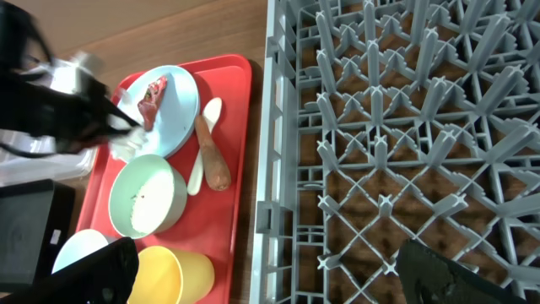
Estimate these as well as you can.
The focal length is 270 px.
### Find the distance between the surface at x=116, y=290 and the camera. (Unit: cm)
About 8.3 centimetres

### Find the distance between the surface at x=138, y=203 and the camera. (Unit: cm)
About 41.7 centimetres

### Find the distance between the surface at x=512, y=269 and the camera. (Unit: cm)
About 24.0 centimetres

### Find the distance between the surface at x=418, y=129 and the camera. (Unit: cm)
About 31.0 centimetres

